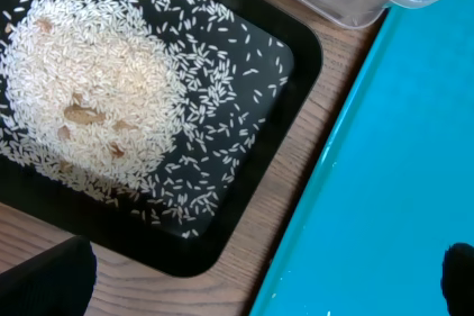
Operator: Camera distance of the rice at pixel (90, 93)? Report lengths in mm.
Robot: 251mm
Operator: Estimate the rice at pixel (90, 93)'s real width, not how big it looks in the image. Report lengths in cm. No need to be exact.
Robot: 12cm
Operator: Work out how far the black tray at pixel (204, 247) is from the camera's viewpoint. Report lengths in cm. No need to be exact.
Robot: 27cm
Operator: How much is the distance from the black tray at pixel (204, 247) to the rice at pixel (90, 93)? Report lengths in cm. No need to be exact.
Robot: 14cm
